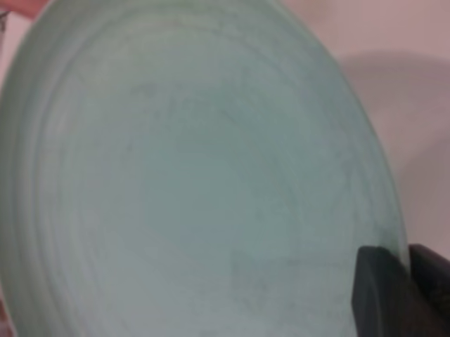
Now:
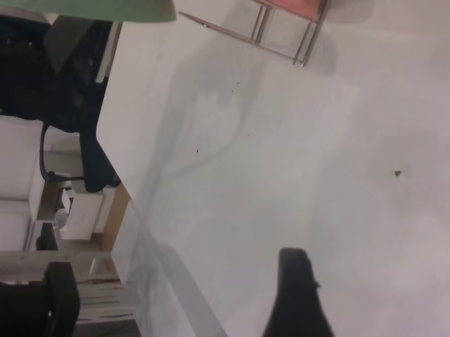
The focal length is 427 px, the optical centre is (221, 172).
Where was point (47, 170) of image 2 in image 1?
out of view
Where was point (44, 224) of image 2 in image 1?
out of view
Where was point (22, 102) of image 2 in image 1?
out of view
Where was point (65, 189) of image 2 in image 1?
out of view
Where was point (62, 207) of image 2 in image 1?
out of view
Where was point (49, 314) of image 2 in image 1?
out of view
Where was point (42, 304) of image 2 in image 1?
out of view
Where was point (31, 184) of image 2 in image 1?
out of view
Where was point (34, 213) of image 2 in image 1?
out of view
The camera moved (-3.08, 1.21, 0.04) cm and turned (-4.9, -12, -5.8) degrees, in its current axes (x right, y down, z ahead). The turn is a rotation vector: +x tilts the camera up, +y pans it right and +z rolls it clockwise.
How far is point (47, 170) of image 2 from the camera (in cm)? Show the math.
Match in image 1: out of view, so can't triangulate
Depth by eye ~ 296.4 cm
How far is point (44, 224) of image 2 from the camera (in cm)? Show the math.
Match in image 1: out of view, so can't triangulate
Depth by eye ~ 322.6 cm
